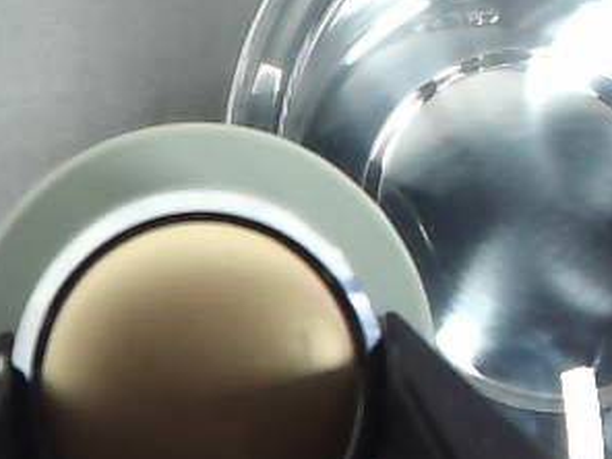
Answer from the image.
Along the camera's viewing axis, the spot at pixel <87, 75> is 0.410 m out.
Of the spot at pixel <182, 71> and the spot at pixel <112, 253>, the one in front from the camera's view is the spot at pixel <112, 253>.
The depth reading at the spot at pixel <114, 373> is 0.111 m.
